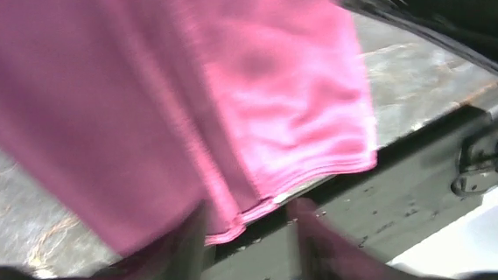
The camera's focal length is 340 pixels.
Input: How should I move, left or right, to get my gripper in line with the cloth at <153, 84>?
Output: left
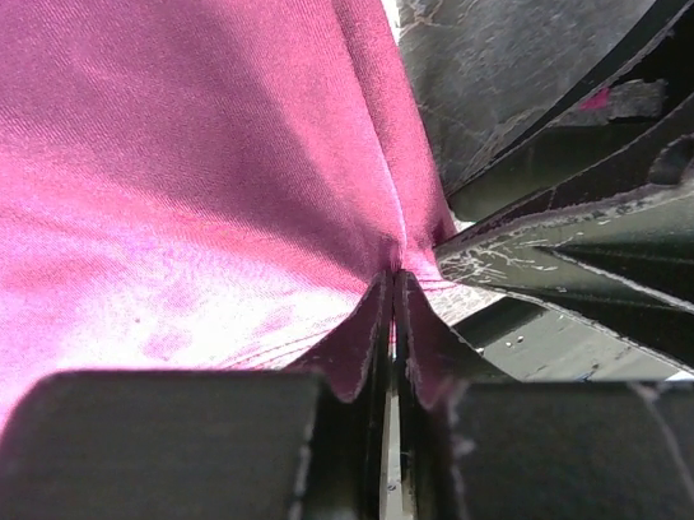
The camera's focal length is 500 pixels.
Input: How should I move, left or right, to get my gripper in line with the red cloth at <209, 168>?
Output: left
